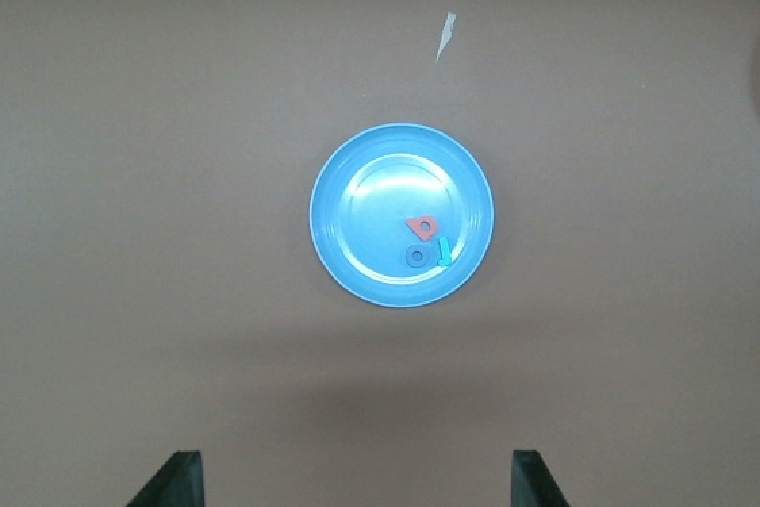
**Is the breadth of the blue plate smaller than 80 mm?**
no

